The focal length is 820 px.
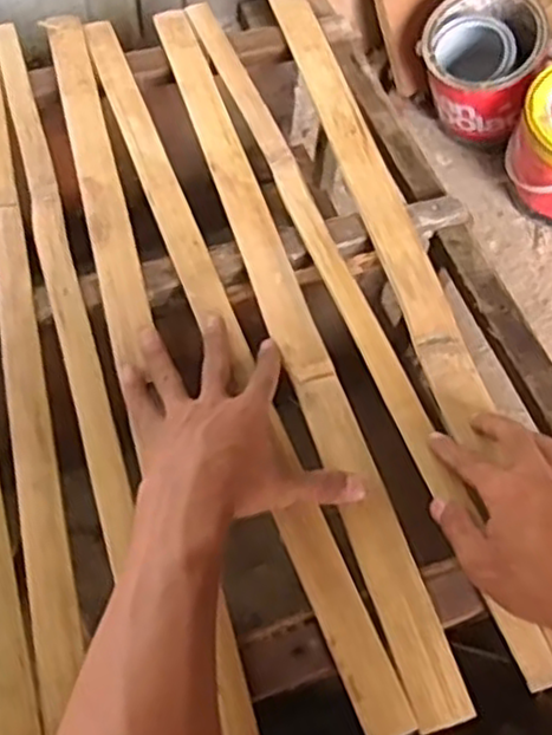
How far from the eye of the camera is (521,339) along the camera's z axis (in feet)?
2.11

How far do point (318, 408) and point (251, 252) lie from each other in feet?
0.48

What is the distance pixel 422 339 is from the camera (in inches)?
24.32

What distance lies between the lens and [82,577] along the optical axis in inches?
20.32

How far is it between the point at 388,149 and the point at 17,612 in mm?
494

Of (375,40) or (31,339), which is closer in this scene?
(31,339)

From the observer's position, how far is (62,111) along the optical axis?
28.52 inches

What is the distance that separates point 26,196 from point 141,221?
98 millimetres

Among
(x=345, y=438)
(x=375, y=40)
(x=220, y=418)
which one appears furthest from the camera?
(x=375, y=40)

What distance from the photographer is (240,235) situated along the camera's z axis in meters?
0.66

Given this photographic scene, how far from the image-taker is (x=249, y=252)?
64.8cm

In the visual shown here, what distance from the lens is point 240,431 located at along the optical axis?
1.645ft

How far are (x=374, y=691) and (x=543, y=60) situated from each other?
79.1 cm

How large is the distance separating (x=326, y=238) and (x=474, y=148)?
0.54 meters

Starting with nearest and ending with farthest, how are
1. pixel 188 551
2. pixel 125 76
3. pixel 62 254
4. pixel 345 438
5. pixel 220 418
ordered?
pixel 188 551
pixel 220 418
pixel 345 438
pixel 62 254
pixel 125 76

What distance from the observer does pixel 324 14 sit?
2.712 feet

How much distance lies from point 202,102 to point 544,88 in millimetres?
442

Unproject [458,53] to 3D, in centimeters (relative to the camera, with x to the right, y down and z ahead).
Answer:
(23.0, -39.8, 101.2)

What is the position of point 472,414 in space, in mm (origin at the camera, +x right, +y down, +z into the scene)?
(140, 33, 586)

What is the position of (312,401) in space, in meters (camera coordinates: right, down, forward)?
(0.026, 0.023, 0.586)

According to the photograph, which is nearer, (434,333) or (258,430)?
(258,430)

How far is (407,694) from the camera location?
490 millimetres
